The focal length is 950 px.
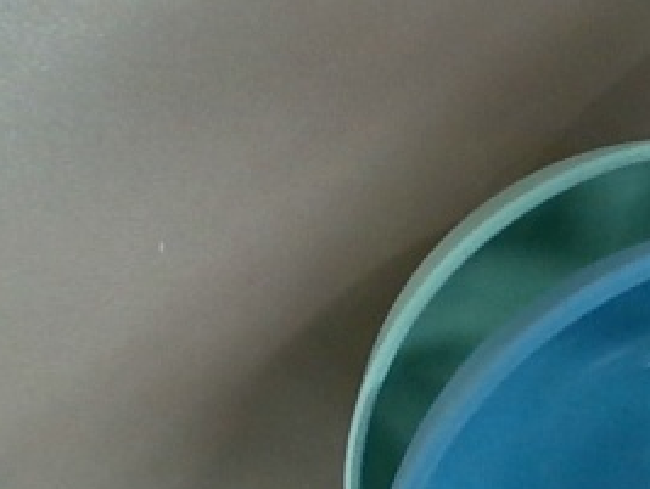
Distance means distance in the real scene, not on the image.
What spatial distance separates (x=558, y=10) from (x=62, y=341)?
0.454 feet

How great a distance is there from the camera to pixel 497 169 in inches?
8.75

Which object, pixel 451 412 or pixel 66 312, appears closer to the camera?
pixel 451 412

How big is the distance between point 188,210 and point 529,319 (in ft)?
0.327

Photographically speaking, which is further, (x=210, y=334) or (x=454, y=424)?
(x=210, y=334)

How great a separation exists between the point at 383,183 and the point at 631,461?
0.283 feet

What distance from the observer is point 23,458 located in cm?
23.5

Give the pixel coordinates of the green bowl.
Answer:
[485, 310]

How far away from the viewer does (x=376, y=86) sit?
0.215 meters

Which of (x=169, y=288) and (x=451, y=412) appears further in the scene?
(x=169, y=288)

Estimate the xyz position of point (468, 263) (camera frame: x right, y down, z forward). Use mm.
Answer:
(30, 4, 195)

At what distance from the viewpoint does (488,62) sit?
215 millimetres

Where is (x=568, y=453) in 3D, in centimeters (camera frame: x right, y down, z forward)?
(4.6, 3.9, 17.3)

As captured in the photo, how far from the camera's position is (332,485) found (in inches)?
9.59

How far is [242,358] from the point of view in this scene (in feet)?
0.761

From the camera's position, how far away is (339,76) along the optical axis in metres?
0.214

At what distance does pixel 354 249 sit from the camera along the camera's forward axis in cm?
22.6

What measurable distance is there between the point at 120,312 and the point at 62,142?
41 millimetres
